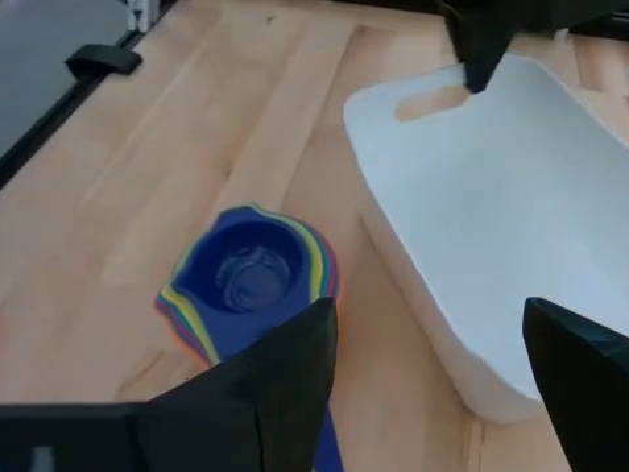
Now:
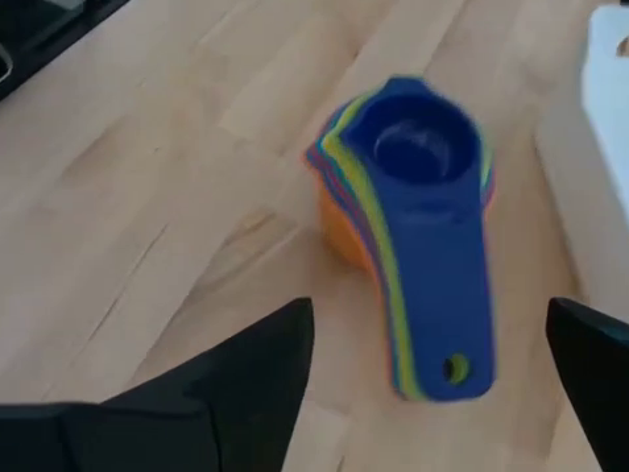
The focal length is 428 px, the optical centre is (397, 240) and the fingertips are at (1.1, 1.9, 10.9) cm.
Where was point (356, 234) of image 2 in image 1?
[205, 364]
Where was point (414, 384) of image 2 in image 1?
out of view
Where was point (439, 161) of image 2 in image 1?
[282, 277]
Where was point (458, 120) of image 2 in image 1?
[286, 235]
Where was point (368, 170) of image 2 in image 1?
[198, 309]
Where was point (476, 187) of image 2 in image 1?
[304, 299]
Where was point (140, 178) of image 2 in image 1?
[29, 350]
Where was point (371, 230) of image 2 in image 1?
[211, 361]
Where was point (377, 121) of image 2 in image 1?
[211, 259]
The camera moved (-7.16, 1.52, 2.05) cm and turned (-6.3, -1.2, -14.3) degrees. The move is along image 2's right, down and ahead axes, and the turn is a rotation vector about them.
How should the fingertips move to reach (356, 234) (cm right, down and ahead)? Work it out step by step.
Same point in image 1: (205, 364)
Lens distortion: small
With the camera's turn undone = (205, 364) rotated by (6.3, 1.2, 14.3) degrees = (201, 266)
Shift in x = 201 - 356 = -155 px
Pixels from centre = 201 - 397 = -196 px
Depth = (focal length * move right - pixels from centre * move ahead) / shift = (428 * (-7.16) - (-196) * 2.05) / (-155) = (-3064.48 - (-401.8)) / (-155) = -2662.68 / (-155) = 17.2 cm
Right of the camera = (x - centre x) * depth / focal length = (356 - 397) * 17.2 / 428 = -1.6 cm
Down from the camera = (y - centre y) * depth / focal length = (234 - 240) * 17.2 / 428 = -0.2 cm
From the fingertips = (right, down, depth) - fingertips = (-1.6, -0.2, 17.2) - (1.1, 1.9, 10.9) = (-2.7, -2.1, 6.3) cm
Between the fingers? no
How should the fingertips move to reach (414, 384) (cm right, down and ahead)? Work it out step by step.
Same point in image 1: out of view, so can't triangulate
Depth ≈ 14.4 cm
Right of the camera = (x - centre x) * depth / focal length = (414 - 397) * 14.4 / 428 = 0.6 cm
Down from the camera = (y - centre y) * depth / focal length = (384 - 240) * 14.4 / 428 = 4.8 cm
From the fingertips = (right, down, depth) - fingertips = (0.6, 4.8, 14.4) - (1.1, 1.9, 10.9) = (-0.5, 2.9, 3.5) cm
Between the fingers? no
